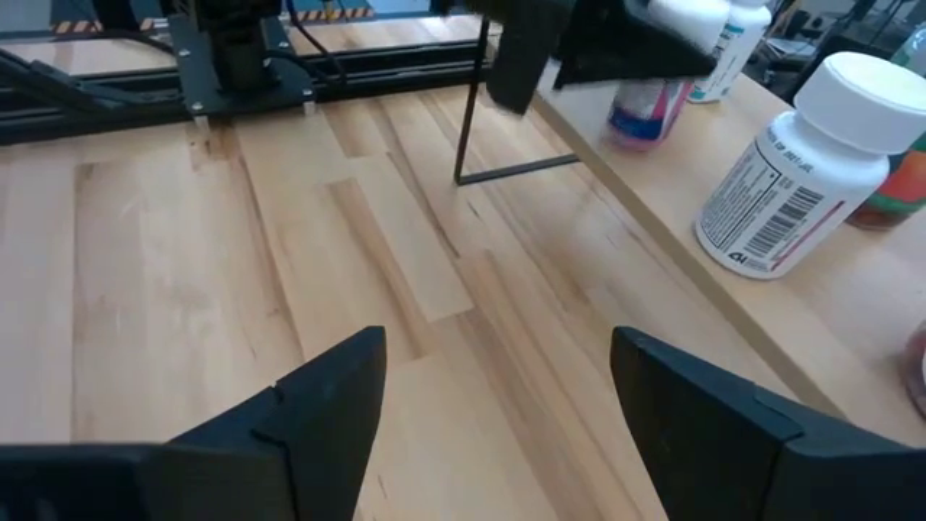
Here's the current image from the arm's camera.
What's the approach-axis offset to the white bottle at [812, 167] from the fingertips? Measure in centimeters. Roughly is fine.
9 cm.
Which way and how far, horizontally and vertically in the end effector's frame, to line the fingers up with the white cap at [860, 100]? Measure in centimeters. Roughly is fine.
You'd move 13 cm right and 5 cm up.
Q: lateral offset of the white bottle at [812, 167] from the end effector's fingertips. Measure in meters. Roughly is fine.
0.13 m right, approximately.
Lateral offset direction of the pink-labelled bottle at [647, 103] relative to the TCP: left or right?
Right, I think.
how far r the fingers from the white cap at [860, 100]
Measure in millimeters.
It measures 165 mm.
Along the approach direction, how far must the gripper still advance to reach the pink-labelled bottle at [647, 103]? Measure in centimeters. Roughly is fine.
Still 18 cm.
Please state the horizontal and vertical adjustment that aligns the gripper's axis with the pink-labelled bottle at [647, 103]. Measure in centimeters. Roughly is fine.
Shift 9 cm right and 5 cm up.
